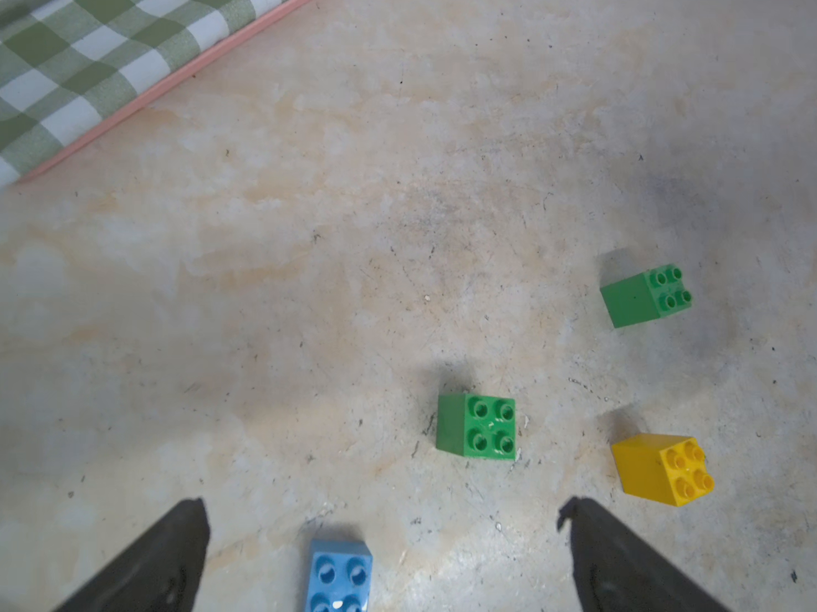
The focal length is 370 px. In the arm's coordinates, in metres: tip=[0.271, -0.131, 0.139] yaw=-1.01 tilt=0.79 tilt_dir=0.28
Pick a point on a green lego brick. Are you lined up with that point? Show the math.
Green lego brick: at (475, 419)
Spot straight below the gripper: (317, 455)
Gap right in the picture: about 0.081 m
Gap up in the picture: about 0.019 m
Picture right, in the arm's axes = (cos(yaw), sin(yaw)) = (cos(-1.01), sin(-1.01)) = (0.532, -0.847)
Picture up, in the arm's axes = (-sin(yaw), cos(yaw)) = (0.847, 0.532)
Move = gap right * picture right + gap up * picture up = 0.081 * (0.532, -0.847) + 0.019 * (0.847, 0.532) = (0.059, -0.058) m
New position = tip + move = (0.271, -0.131) + (0.059, -0.058) = (0.330, -0.189) m
Length of the move = sqrt(0.059^2 + (-0.058)^2) = 0.083 m
Lined up (within 0.02 m)? 0.083 >= 0.02, so no
